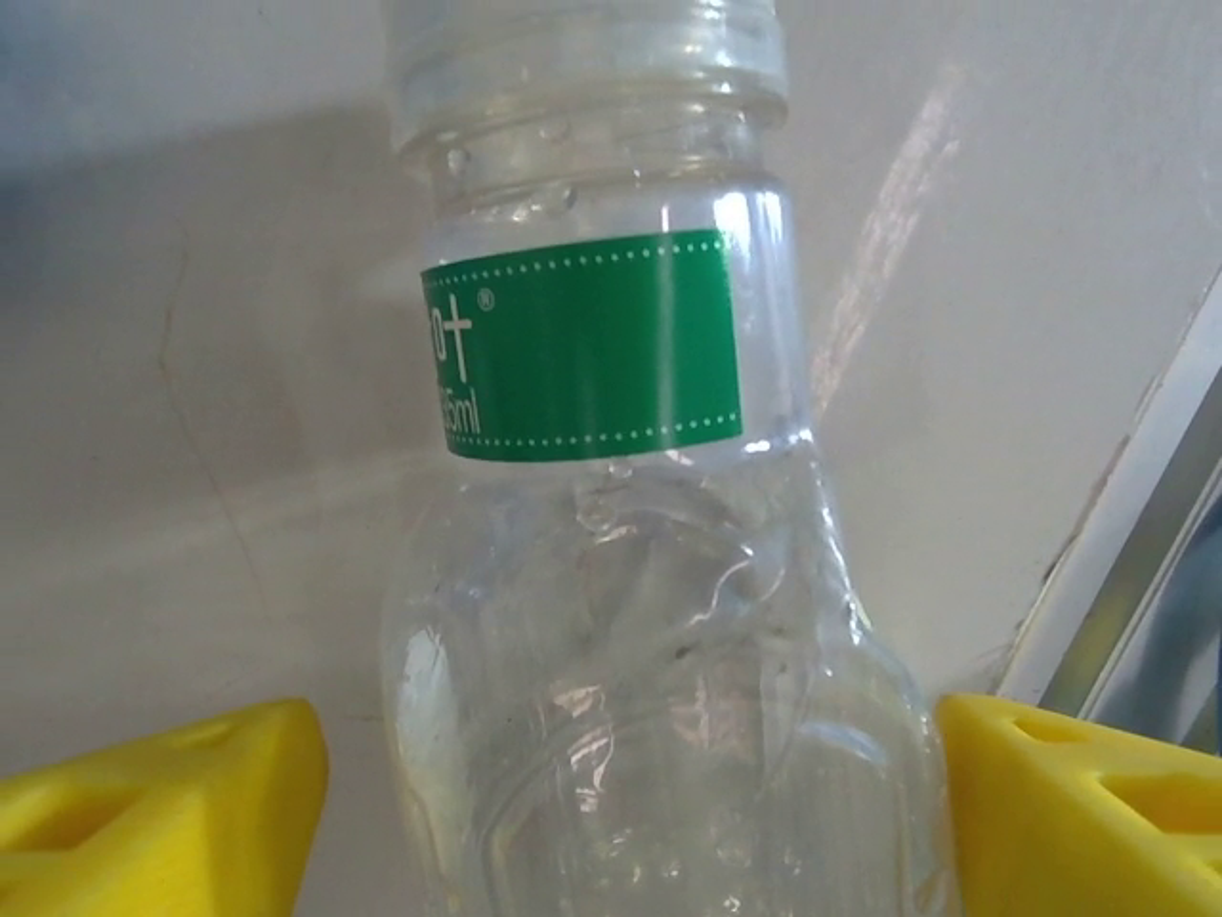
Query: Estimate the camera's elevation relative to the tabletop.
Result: The camera is at 11.3 cm.
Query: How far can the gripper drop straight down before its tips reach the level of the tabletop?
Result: I'd estimate 2.9 cm.
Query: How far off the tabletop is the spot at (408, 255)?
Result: It's 0.0 cm up.
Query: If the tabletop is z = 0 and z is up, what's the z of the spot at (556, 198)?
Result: Its height is 4.5 cm.
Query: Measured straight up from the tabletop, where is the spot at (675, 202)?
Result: It's 4.5 cm up.
